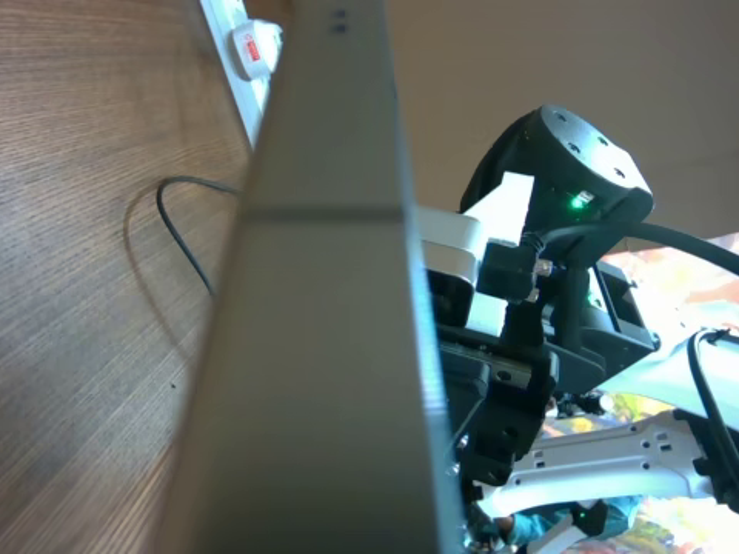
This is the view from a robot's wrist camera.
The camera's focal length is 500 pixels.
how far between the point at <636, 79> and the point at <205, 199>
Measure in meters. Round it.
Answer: approx 0.71 meters
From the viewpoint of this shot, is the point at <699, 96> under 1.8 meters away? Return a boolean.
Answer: True
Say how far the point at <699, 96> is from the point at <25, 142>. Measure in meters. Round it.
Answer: Approximately 0.90 meters.
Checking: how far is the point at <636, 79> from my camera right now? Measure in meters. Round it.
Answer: 0.79 meters from the camera.
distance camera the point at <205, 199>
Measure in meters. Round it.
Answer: The point at <205, 199> sits about 0.41 meters away.
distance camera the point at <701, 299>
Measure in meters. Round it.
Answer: It's 2.43 meters away.
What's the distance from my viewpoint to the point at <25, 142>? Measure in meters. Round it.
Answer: The depth is 0.25 meters.
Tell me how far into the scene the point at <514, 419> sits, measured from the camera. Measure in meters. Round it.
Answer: I'd estimate 0.21 meters.
